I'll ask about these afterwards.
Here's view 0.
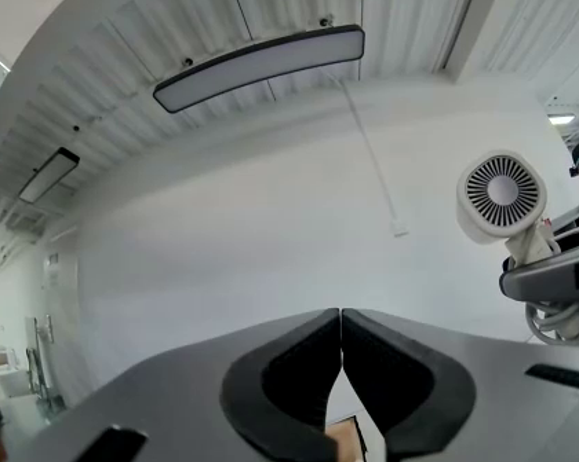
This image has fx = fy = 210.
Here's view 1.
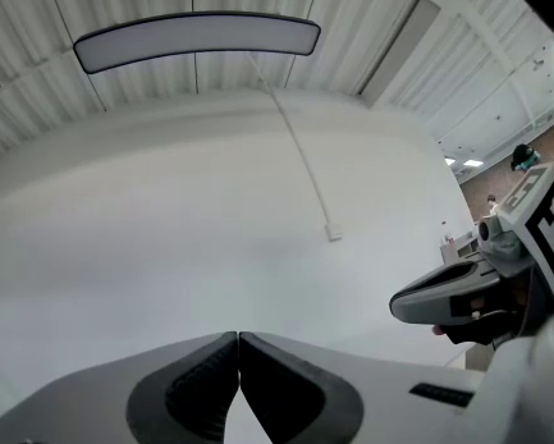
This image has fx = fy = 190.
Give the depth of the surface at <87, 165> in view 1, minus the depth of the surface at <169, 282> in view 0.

-57.4 centimetres

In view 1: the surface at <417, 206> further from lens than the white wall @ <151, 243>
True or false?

true

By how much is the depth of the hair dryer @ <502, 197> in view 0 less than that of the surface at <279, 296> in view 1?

66.2 centimetres

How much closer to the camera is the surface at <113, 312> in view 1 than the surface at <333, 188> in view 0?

55.6 centimetres

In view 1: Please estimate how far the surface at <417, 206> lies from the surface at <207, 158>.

130.2 centimetres

